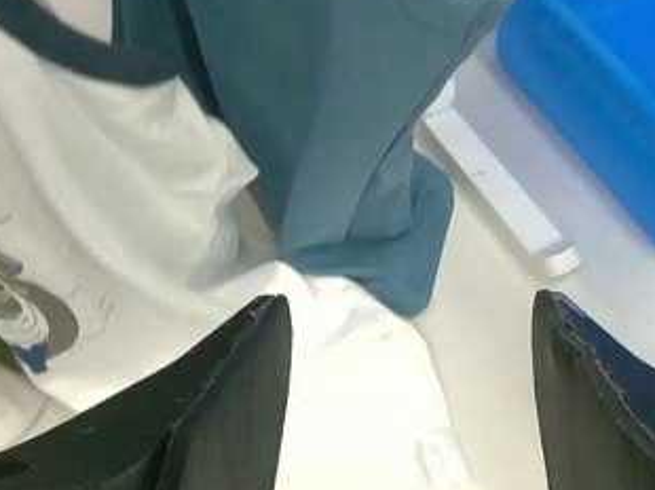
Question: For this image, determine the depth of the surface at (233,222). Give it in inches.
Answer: 17.5

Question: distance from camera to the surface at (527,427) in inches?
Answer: 20.0

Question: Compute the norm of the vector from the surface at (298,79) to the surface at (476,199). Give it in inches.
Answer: 8.4

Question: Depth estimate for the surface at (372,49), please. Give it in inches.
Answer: 14.2

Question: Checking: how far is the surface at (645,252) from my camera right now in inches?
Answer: 22.8

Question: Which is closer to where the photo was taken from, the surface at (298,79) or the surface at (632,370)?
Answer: surface at (632,370)

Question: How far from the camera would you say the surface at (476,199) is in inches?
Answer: 23.3

